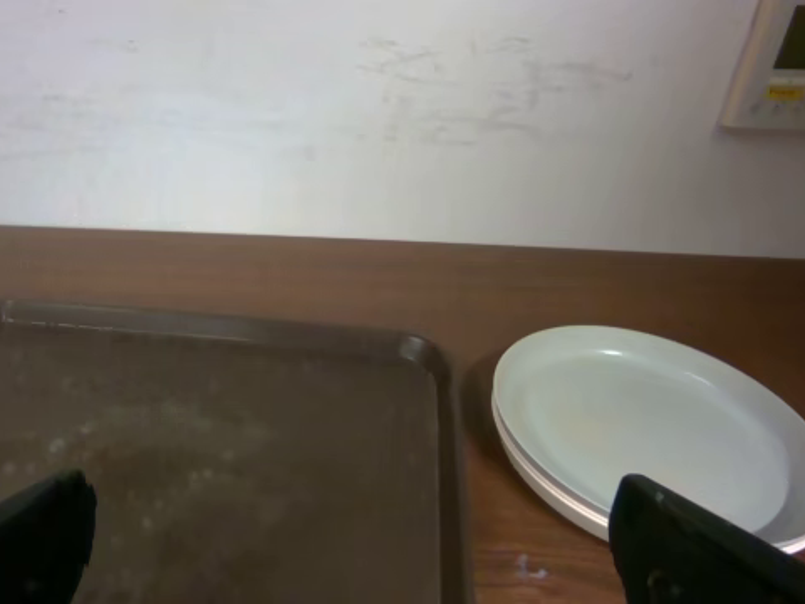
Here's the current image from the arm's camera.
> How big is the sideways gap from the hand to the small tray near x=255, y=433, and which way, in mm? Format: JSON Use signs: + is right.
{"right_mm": -60}
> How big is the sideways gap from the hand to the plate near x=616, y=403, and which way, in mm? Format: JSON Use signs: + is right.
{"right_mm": 178}
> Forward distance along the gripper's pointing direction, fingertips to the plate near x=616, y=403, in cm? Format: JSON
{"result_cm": 23.2}
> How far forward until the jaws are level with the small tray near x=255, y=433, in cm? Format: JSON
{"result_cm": 20.6}
